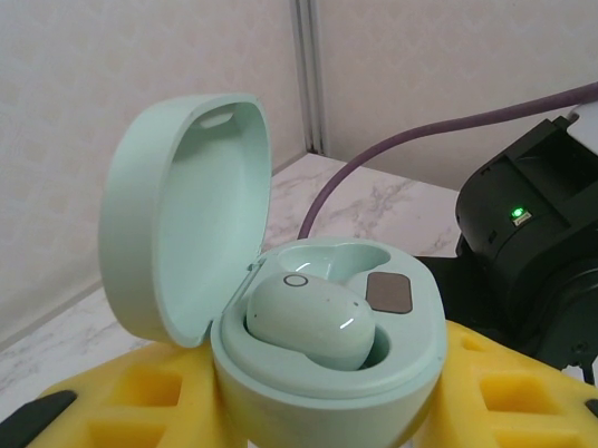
The charging case at 187,191 sits, compared with the seated earbud, to the left in the photo.
Looking at the image, the charging case at 187,191 is positioned relative to the seated earbud in this vertical direction: up.
